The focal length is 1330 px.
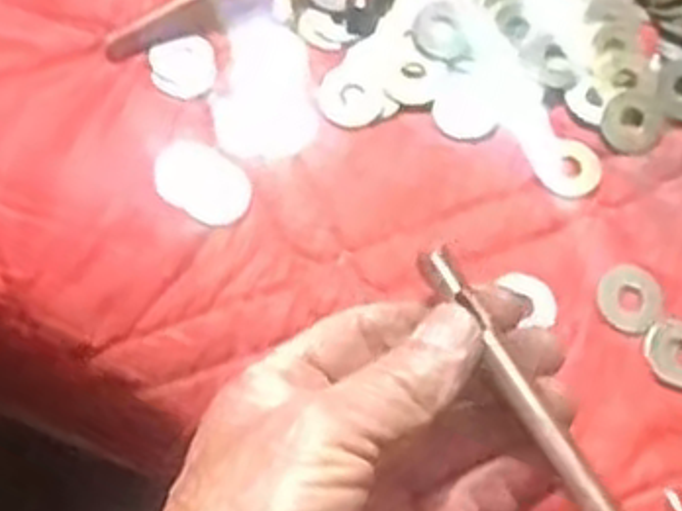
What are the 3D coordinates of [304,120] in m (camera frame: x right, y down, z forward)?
(-0.012, -0.046, 0.449)

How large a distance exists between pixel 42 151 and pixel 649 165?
0.204 meters

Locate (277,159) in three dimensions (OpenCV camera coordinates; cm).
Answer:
(-2.1, -3.2, 44.3)

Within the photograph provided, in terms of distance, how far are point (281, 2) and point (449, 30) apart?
0.197 ft

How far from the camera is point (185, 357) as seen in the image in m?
0.421

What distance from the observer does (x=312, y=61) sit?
458mm

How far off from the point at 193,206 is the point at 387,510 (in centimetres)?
12.3

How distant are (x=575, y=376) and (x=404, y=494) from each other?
7.9 centimetres

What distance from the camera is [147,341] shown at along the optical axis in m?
0.421

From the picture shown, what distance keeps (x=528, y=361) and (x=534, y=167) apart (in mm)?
108

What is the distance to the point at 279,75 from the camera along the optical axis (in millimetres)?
455

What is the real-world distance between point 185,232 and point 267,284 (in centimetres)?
3.2

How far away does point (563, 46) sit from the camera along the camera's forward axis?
461mm

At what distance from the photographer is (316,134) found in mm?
448

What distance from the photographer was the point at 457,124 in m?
0.453

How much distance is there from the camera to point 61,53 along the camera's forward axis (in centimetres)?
45.6

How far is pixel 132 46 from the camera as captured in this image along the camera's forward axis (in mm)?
460

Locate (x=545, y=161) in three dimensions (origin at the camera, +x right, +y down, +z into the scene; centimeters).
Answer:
(6.9, -3.2, 45.0)
